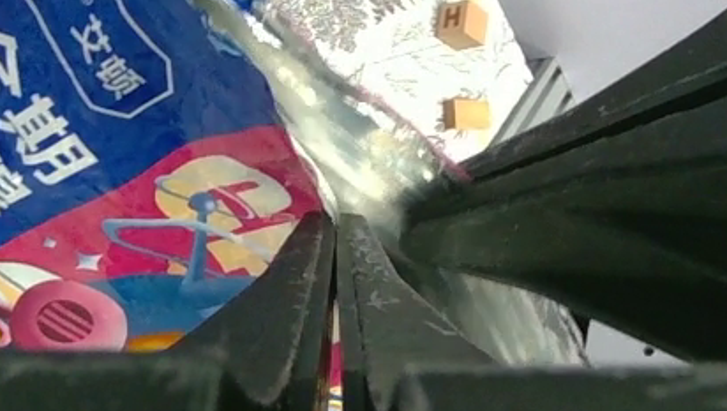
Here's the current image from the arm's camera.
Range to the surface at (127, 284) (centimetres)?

18.9 cm or so.

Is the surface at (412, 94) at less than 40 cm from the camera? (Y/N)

N

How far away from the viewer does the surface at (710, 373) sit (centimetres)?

3.5 cm or so.

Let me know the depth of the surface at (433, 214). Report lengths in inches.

Close to 6.0 in.

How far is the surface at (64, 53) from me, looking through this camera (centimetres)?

Roughly 14.7 cm from the viewpoint.

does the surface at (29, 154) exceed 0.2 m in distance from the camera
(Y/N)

N

